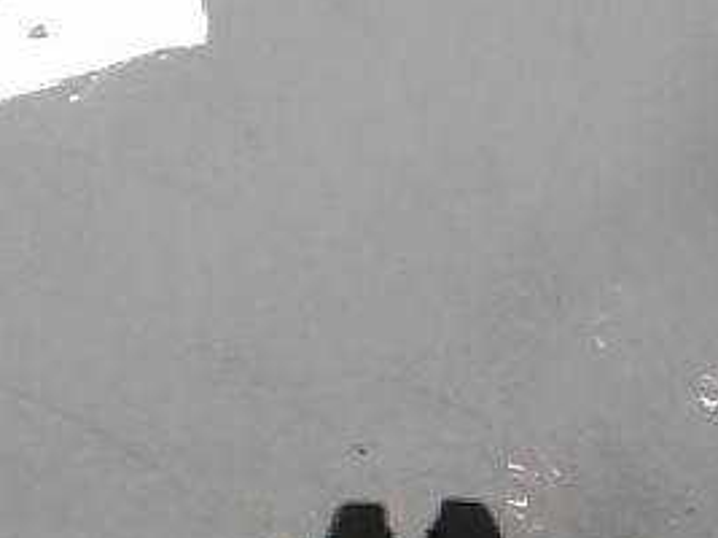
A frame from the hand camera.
Can you tell me whether pixel <318, 498> or pixel <525, 229> is closer to the camera?
A) pixel <318, 498>
B) pixel <525, 229>
-> A
Estimate the camera's range to pixel <412, 404>.
A) 32.4 centimeters
B) 17.7 centimeters
C) 9.7 centimeters
D) 5.3 centimeters
-> A
Please report how much more distance separates the camera from pixel <455, 57> than from pixel <122, 117>.
A) 2.9 centimeters
B) 5.3 centimeters
-> B
What is the depth value of pixel <216, 143>?
A) 52.5 centimeters
B) 32.4 centimeters
-> B
